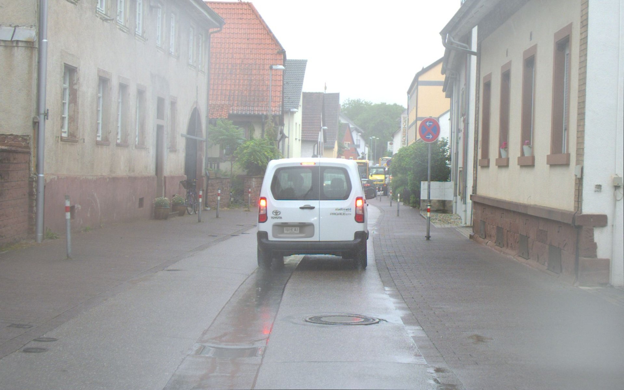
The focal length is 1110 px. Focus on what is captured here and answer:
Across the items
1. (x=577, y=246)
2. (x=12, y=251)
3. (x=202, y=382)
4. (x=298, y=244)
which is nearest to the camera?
(x=202, y=382)

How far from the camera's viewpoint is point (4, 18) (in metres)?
21.2

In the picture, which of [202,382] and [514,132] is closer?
[202,382]

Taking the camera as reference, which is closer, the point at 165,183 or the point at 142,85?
the point at 142,85

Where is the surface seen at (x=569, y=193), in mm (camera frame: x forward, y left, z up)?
(16656, -3890, -30)

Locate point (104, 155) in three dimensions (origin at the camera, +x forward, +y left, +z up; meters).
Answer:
(25.42, 4.70, 0.80)

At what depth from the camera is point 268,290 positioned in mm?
17296

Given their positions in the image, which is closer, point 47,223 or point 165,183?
point 47,223

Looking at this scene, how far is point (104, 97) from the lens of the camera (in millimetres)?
25257

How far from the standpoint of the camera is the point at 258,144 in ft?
163

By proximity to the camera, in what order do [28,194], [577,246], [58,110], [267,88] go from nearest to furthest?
1. [577,246]
2. [28,194]
3. [58,110]
4. [267,88]

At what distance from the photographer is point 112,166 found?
1031 inches

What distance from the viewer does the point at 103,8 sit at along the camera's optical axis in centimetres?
2530

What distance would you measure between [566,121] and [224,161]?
113 ft

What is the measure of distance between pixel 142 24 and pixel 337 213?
13.9 metres

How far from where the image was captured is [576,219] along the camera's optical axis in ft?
51.6

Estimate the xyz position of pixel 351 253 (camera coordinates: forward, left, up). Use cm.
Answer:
(1731, -65, -97)

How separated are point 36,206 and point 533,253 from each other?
914 centimetres

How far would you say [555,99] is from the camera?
59.4ft

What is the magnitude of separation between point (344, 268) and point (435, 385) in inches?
371

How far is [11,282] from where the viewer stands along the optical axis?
1419 centimetres

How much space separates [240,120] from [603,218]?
1244 inches

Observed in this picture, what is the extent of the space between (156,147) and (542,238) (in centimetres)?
1509
